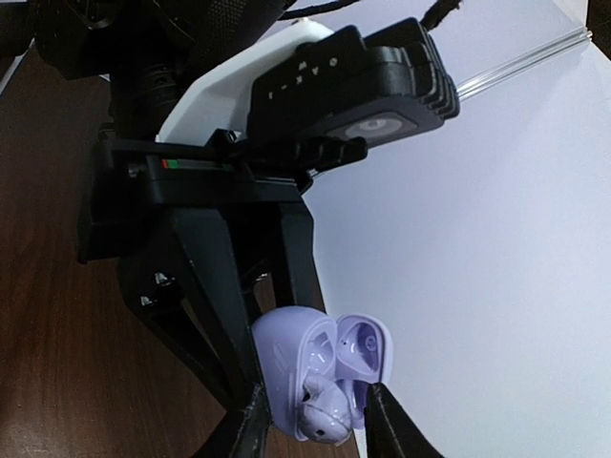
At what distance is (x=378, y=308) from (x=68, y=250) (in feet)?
1.990

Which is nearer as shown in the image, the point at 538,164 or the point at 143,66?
the point at 143,66

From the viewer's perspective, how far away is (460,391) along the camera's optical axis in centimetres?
55.0

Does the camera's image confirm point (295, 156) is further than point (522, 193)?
No

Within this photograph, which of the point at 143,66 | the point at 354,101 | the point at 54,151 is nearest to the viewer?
the point at 354,101

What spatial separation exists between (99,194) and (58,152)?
33.9cm

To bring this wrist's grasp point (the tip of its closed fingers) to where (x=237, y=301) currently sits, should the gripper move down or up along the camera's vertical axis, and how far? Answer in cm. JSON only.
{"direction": "up", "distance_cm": 3.1}

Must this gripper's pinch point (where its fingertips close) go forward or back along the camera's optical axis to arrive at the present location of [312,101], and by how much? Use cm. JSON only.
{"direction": "back", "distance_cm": 2.1}

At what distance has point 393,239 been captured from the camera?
72.6 cm

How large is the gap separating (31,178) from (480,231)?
0.766 metres

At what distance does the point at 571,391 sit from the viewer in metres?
0.426

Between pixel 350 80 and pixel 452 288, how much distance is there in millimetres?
649

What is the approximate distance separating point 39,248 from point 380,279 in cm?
64.4

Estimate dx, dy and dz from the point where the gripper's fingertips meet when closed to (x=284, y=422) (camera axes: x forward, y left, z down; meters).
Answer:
(0.002, 0.010, 0.010)

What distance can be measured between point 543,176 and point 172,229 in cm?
73.4

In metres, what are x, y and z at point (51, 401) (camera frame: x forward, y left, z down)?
(0.205, 0.244, 0.164)

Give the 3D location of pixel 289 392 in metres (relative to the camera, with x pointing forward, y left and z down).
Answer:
(0.092, 0.006, 0.052)

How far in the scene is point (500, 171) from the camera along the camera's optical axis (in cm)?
62.7

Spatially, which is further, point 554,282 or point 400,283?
point 400,283

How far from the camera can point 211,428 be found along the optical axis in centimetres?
34.6

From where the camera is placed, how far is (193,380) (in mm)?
362

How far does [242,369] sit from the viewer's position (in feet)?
0.310

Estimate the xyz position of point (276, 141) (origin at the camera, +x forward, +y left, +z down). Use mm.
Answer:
(82, 9, -22)

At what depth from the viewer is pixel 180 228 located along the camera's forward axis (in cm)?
9.2

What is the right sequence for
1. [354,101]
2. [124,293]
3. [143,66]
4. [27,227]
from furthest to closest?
[27,227] → [143,66] → [124,293] → [354,101]

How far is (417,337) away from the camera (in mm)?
633

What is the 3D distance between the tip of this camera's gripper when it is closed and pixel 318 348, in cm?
1.7
